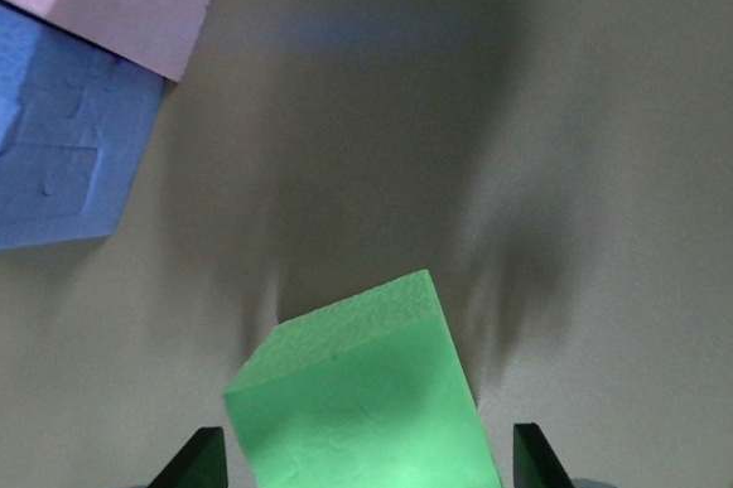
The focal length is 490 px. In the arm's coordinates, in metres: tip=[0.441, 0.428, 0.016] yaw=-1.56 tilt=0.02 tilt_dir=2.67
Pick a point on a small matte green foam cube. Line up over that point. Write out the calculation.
Small matte green foam cube: at (353, 415)
Going straight down, the gripper lands at: (370, 434)
Error right in the picture ~ -0.001 m
Error up in the picture ~ 0.026 m
Picture right, in the arm's axes = (cos(yaw), sin(yaw)) = (cos(-1.56), sin(-1.56)) = (0.011, -1.000)
Picture up, in the arm's axes = (-sin(yaw), cos(yaw)) = (1.000, 0.011)
Move = error right * picture right + error up * picture up = -0.001 * (0.011, -1.000) + 0.026 * (1.000, 0.011) = (0.026, 0.001) m
New position = tip + move = (0.441, 0.428) + (0.026, 0.001) = (0.467, 0.429) m
Distance to move = sqrt(0.026**2 + 0.001**2) = 0.026 m
Lined up before the move (within 0.02 m)? 0.026 >= 0.02, so no
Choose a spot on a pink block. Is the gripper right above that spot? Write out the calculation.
Pink block: at (135, 3)
Going straight down, the gripper lands at: (370, 434)
Error right in the picture ~ -0.060 m
Error up in the picture ~ 0.132 m
Picture right, in the arm's axes = (cos(yaw), sin(yaw)) = (cos(-1.56), sin(-1.56)) = (0.011, -1.000)
Picture up, in the arm's axes = (-sin(yaw), cos(yaw)) = (1.000, 0.011)
Move = error right * picture right + error up * picture up = -0.060 * (0.011, -1.000) + 0.132 * (1.000, 0.011) = (0.131, 0.061) m
New position = tip + move = (0.441, 0.428) + (0.131, 0.061) = (0.572, 0.489) m
Distance to move = sqrt(0.131**2 + 0.061**2) = 0.145 m
Lined up (within 0.02 m)? 0.145 >= 0.02, so no
